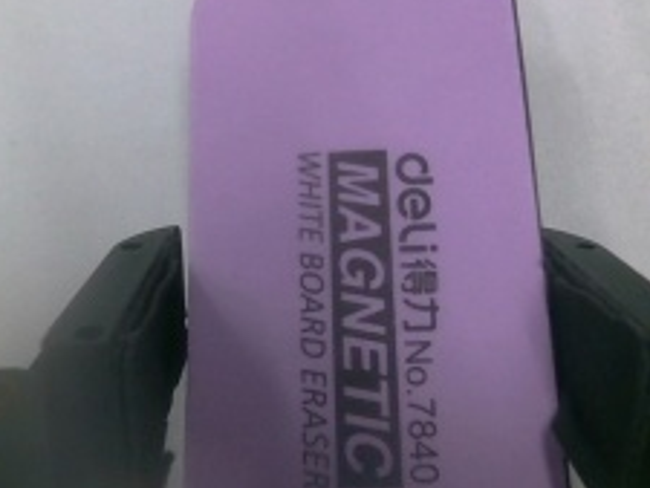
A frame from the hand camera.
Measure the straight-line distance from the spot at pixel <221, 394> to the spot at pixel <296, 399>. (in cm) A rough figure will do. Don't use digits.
One centimetre
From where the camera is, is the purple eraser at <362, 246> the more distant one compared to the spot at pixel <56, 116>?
No
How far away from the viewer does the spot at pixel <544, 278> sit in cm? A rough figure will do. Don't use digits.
Eight centimetres
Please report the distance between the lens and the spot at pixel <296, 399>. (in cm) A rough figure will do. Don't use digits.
Eight centimetres
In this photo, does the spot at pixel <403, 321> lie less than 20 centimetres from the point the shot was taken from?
Yes
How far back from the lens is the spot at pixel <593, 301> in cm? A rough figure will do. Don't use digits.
Eight centimetres
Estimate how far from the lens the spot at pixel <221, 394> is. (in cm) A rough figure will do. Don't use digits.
Eight centimetres
